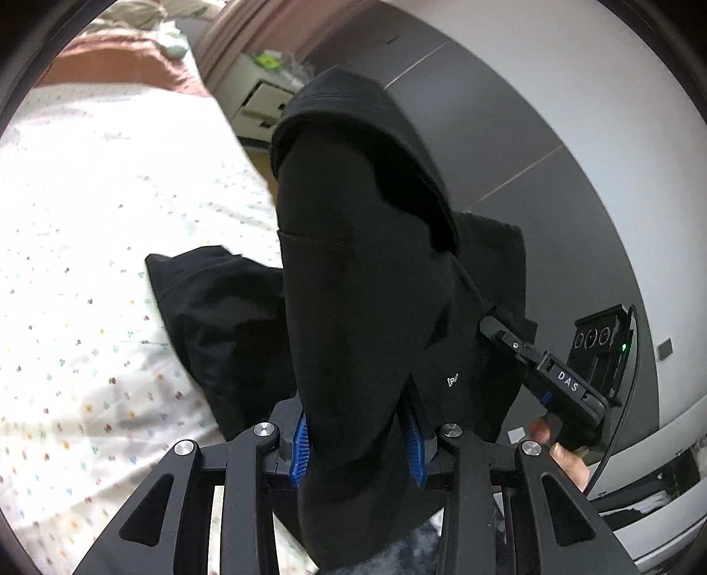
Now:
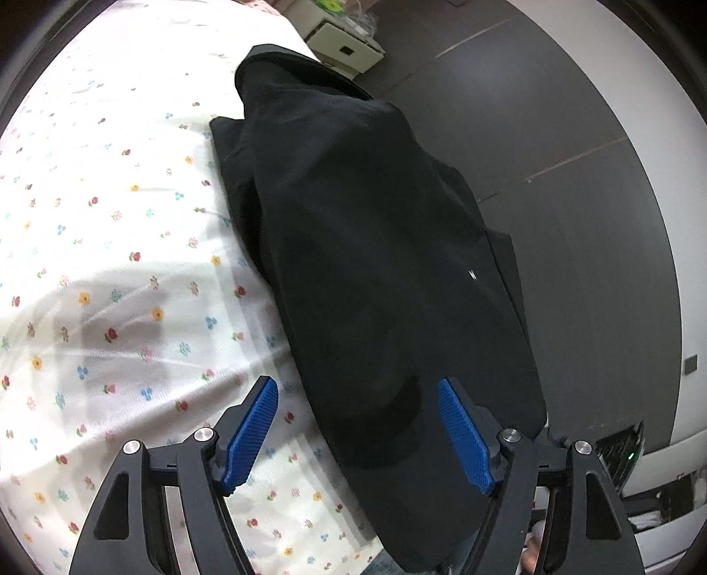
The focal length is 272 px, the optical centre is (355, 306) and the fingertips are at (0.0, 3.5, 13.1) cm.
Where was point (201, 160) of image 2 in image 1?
[141, 299]
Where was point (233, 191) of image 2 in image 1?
[167, 322]
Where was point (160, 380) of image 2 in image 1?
[139, 452]
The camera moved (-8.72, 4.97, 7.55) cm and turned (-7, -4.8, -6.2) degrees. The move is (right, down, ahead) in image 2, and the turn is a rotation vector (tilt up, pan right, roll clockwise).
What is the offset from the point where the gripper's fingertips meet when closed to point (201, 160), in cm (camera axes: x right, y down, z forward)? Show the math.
Same point in image 1: (141, 299)
Lens distortion: too large to triangulate
Depth: about 15.2 cm
Right of the camera: about -11.1 cm
Down from the camera: about -10.6 cm
Offset = (right, down, depth) - fingertips = (-11.1, -10.6, 15.2) - (0.0, 3.5, 13.1) = (-11.1, -14.1, 2.1) cm
Between the fingers? no
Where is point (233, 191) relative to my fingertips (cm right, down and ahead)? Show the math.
Same point in image 1: (167, 322)
Lens distortion: too large to triangulate
Depth: about 15.3 cm
Right of the camera: about -8.0 cm
Down from the camera: about -7.5 cm
Offset = (right, down, depth) - fingertips = (-8.0, -7.5, 15.3) - (0.0, 3.5, 13.1) = (-8.0, -11.0, 2.2) cm
Between the fingers? no
